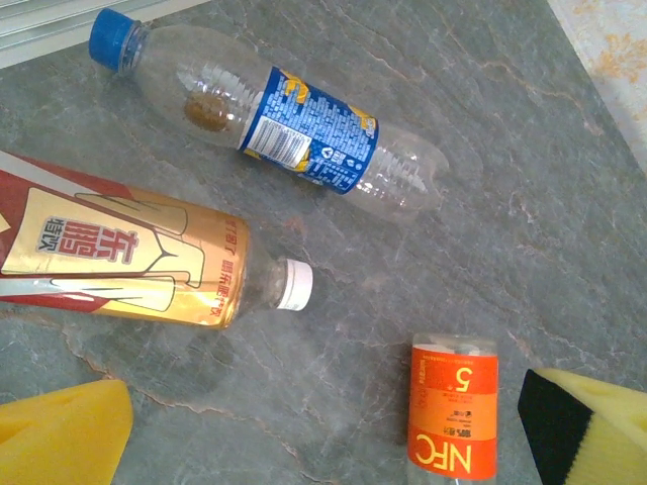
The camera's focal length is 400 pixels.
Which vertical line of a 3x3 composition grid lies farther from the blue-labelled bottle at x=207, y=83: right or left?
right
If this photo were rotated 90 degrees counterclockwise, would the blue-labelled bottle at x=207, y=83 end up nearer the bottom or top?
bottom
